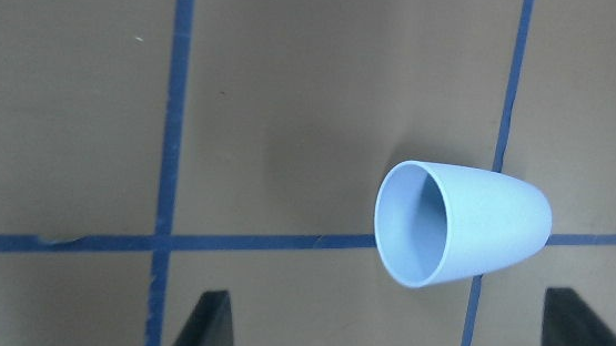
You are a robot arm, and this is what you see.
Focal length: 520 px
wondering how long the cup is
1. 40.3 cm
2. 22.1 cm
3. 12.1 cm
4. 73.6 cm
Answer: 3.
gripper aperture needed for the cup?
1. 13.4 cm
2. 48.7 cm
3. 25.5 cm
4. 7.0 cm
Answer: 4.
